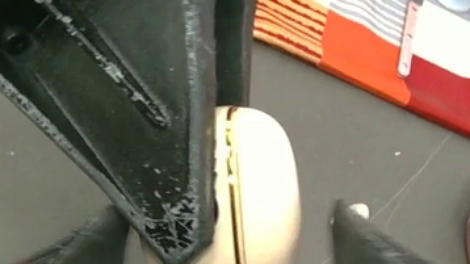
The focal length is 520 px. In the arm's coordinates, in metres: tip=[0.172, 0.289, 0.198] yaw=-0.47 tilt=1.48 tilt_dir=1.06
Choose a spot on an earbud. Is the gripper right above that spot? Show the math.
Earbud: pixel (247, 260)
Where the gripper would land: (229, 215)
Gap right in the picture ≈ 0.001 m
Gap up in the picture ≈ -0.017 m
Picture right, in the arm's axes = (cos(yaw), sin(yaw)) = (cos(-0.47), sin(-0.47)) = (0.892, -0.453)
Picture up, in the arm's axes = (-sin(yaw), cos(yaw)) = (0.453, 0.892)
Move = gap right × picture right + gap up × picture up = 0.001 × (0.892, -0.453) + (-0.017) × (0.453, 0.892) = (-0.007, -0.016) m
Target = tip + move = (0.172, 0.289) + (-0.007, -0.016) = (0.165, 0.273) m
Length of the move = √((-0.007)² + (-0.016)²) = 0.017 m
Lined up (within 0.02 m)? 0.017 < 0.02, so yes
